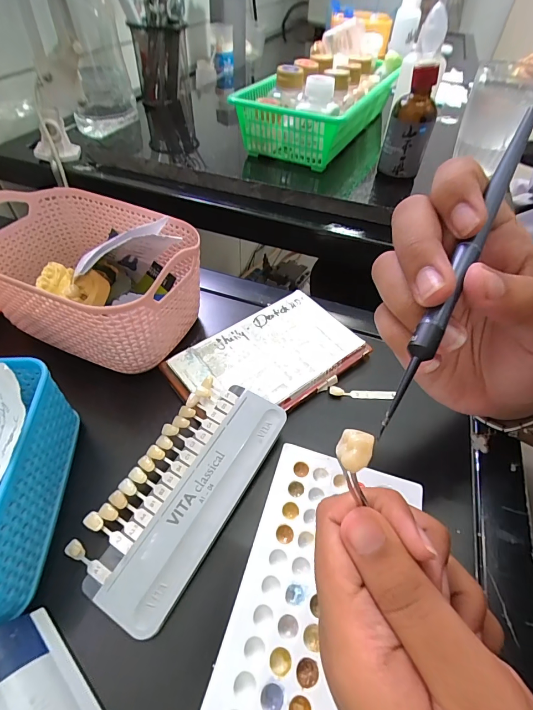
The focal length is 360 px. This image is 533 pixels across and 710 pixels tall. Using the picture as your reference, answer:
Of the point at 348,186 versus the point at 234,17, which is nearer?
the point at 348,186

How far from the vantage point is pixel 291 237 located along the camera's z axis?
1.196 feet

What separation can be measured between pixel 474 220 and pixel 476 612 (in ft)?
0.438

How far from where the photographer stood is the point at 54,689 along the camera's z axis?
0.158 m

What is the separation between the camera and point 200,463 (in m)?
0.228

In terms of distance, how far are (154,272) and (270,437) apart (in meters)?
0.197

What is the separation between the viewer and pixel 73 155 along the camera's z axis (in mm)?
417

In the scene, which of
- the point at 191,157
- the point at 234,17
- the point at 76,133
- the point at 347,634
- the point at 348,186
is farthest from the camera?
the point at 234,17

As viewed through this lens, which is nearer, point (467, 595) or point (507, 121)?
point (467, 595)

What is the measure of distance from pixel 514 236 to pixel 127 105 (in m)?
0.543

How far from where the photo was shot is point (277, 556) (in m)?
0.201

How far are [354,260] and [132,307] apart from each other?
0.231 metres

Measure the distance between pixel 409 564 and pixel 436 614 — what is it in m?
0.013

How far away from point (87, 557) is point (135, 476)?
48 mm

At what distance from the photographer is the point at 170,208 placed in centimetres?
39.2

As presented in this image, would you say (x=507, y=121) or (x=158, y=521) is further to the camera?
(x=507, y=121)

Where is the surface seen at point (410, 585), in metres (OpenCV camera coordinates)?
(0.042, 0.067, 0.104)

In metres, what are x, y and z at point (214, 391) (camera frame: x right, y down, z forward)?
(-0.038, 0.027, 0.261)

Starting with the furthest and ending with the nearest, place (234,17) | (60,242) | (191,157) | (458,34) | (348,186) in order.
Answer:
(458,34) > (234,17) > (191,157) > (348,186) > (60,242)

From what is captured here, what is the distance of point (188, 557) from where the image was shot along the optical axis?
200 mm

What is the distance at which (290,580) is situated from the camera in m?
0.193

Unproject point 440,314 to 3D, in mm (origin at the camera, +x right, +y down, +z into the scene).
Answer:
(57, -13, 116)

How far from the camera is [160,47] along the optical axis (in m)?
0.518
